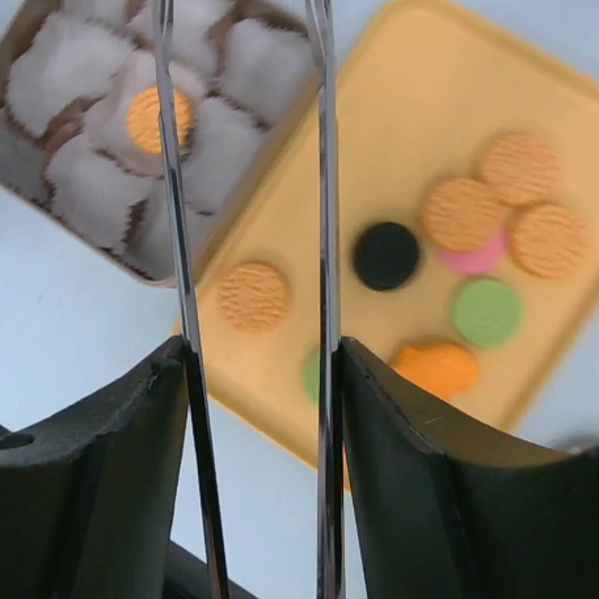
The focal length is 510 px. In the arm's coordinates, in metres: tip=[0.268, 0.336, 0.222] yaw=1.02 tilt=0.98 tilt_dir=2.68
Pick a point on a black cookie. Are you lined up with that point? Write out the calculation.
Black cookie: pixel (387, 251)
Going straight down, the gripper lands at: (306, 337)
Error right in the picture ≈ 0.053 m
Error up in the picture ≈ 0.056 m
Picture right, in the arm's axes = (cos(yaw), sin(yaw)) = (cos(1.02), sin(1.02)) = (0.523, 0.852)
Picture up, in the arm's axes = (-sin(yaw), cos(yaw)) = (-0.852, 0.523)
Move = error right × picture right + error up × picture up = 0.053 × (0.523, 0.852) + 0.056 × (-0.852, 0.523) = (-0.020, 0.074) m
Target = tip + move = (0.268, 0.336) + (-0.020, 0.074) = (0.248, 0.410) m
Distance to move = √((-0.020)² + 0.074²) = 0.077 m
Lined up (within 0.02 m)? 0.077 ≥ 0.02, so no
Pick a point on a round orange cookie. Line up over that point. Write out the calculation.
Round orange cookie: pixel (463, 212)
Going straight down, the gripper lands at: (306, 337)
Error right in the picture ≈ 0.101 m
Error up in the picture ≈ 0.078 m
Picture right, in the arm's axes = (cos(yaw), sin(yaw)) = (cos(1.02), sin(1.02)) = (0.523, 0.852)
Picture up, in the arm's axes = (-sin(yaw), cos(yaw)) = (-0.852, 0.523)
Move = error right × picture right + error up × picture up = 0.101 × (0.523, 0.852) + 0.078 × (-0.852, 0.523) = (-0.014, 0.127) m
Target = tip + move = (0.268, 0.336) + (-0.014, 0.127) = (0.254, 0.463) m
Distance to move = √((-0.014)² + 0.127²) = 0.128 m
Lined up already (within 0.02 m)? 0.128 ≥ 0.02, so no
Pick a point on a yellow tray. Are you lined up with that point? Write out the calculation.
Yellow tray: pixel (434, 80)
Going straight down, the gripper lands at: (306, 337)
Error right in the picture ≈ 0.090 m
Error up in the picture ≈ 0.171 m
Picture right, in the arm's axes = (cos(yaw), sin(yaw)) = (cos(1.02), sin(1.02)) = (0.523, 0.852)
Picture up, in the arm's axes = (-sin(yaw), cos(yaw)) = (-0.852, 0.523)
Move = error right × picture right + error up × picture up = 0.090 × (0.523, 0.852) + 0.171 × (-0.852, 0.523) = (-0.099, 0.166) m
Target = tip + move = (0.268, 0.336) + (-0.099, 0.166) = (0.169, 0.502) m
Distance to move = √((-0.099)² + 0.166²) = 0.193 m
Lined up (within 0.02 m)? 0.193 ≥ 0.02, so no
